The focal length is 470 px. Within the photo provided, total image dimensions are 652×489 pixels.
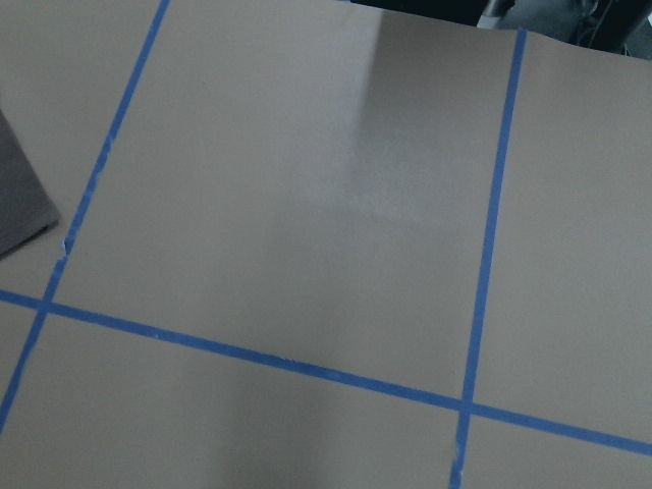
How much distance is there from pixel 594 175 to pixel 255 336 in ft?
1.24

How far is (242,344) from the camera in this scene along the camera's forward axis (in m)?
0.44

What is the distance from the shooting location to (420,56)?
1.706 feet

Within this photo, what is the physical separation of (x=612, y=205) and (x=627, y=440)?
0.22 metres

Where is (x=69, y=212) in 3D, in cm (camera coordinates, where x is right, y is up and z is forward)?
(-25.9, 3.1, 47.3)

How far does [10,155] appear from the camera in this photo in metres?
0.49

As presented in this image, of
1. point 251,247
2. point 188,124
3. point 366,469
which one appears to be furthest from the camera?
point 188,124

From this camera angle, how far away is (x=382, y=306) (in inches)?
17.57

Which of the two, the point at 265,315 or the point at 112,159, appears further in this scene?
the point at 112,159

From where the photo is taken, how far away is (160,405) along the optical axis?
0.42 m

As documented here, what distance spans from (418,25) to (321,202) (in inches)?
9.35

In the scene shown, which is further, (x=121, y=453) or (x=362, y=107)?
(x=362, y=107)

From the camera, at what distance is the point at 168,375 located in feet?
1.41

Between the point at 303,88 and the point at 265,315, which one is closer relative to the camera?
the point at 265,315

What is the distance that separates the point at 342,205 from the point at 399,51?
0.19 m

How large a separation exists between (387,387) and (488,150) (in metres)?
0.26

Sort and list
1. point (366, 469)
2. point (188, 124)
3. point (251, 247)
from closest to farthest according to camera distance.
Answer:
point (366, 469)
point (251, 247)
point (188, 124)

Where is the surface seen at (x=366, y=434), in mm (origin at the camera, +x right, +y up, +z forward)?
(34, -169, 417)

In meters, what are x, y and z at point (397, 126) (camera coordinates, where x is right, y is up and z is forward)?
(0.074, 0.123, 0.497)

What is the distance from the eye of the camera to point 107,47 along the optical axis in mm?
526

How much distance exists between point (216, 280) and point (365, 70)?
0.907ft

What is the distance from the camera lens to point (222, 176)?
0.48m

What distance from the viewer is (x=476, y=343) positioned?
0.44 meters
